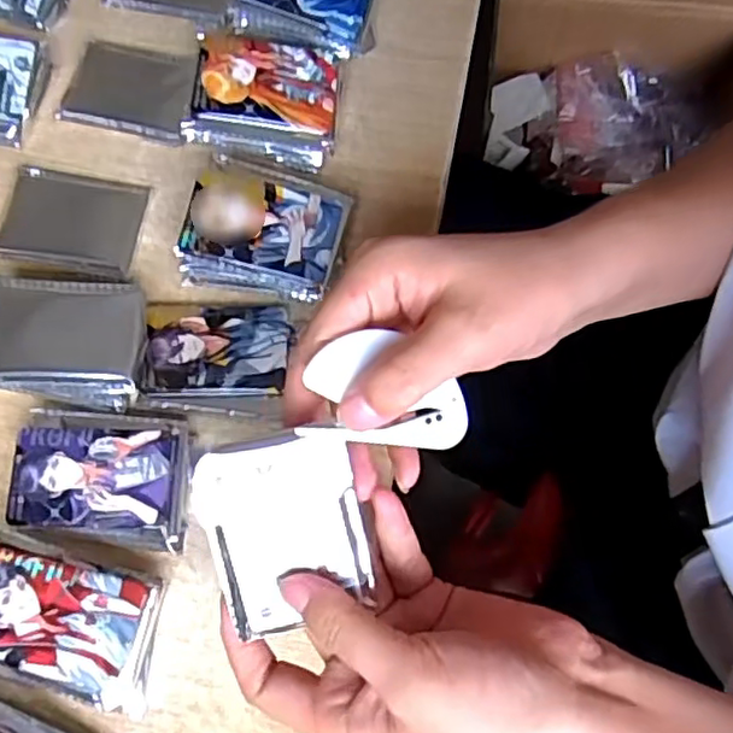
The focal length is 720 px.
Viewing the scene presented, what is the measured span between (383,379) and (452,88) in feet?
0.902

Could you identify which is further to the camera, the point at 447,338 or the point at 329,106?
the point at 329,106

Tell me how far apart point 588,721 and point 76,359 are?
0.324m

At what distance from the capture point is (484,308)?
289 millimetres

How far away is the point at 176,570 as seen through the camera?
1.285ft

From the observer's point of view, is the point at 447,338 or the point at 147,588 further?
the point at 147,588

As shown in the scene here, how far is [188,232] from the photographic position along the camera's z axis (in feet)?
1.321

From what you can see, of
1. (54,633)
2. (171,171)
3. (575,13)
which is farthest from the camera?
(575,13)

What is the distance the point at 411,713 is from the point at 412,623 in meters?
0.048

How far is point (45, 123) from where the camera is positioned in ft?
1.548

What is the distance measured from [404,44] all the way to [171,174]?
0.181 metres

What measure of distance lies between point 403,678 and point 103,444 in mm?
212

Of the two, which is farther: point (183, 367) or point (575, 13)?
point (575, 13)

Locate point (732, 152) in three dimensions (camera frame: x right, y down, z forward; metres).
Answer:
(0.202, -0.118, 0.396)

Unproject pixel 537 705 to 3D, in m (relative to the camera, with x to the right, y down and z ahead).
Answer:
(0.066, 0.131, 0.277)

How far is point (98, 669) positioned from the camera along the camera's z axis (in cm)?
35.7

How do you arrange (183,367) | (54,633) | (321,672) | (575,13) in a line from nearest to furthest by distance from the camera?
(321,672), (54,633), (183,367), (575,13)

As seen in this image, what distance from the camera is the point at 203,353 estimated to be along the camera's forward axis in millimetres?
415

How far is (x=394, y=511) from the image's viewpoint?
0.319m

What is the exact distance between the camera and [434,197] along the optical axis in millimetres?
450

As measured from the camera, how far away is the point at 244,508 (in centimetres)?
30.0

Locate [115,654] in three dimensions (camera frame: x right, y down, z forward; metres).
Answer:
(-0.126, 0.144, 0.359)

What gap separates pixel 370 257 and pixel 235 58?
8.27 inches
